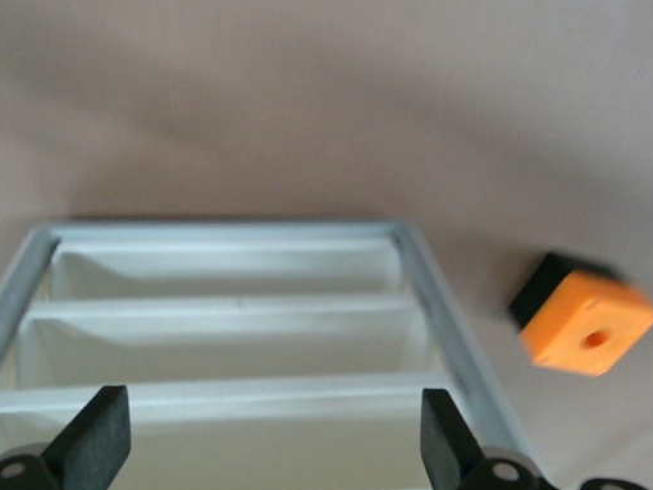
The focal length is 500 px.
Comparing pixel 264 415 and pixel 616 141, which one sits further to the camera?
pixel 616 141

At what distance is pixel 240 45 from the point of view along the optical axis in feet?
1.009

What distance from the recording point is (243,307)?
0.319 meters

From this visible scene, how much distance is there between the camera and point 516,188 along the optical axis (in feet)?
1.307

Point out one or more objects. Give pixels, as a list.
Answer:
- drawer fronts [225,352]

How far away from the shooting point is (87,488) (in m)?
0.122

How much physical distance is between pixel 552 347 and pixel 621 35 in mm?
245

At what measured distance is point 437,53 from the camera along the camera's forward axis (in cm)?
32.5

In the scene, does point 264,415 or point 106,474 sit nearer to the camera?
point 106,474

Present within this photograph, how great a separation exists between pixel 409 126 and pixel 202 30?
0.154m

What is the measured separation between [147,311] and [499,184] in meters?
0.278

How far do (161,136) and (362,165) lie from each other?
146 mm

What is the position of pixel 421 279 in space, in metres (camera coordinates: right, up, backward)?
(0.067, -0.024, -0.353)

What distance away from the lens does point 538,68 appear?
13.36 inches

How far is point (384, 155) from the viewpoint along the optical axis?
1.206 feet

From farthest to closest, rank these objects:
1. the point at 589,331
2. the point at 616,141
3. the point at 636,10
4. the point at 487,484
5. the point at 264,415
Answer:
the point at 589,331 > the point at 616,141 > the point at 636,10 > the point at 264,415 > the point at 487,484

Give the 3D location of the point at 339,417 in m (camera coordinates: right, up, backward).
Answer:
(0.007, -0.096, -0.279)

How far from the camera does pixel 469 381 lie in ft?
0.933
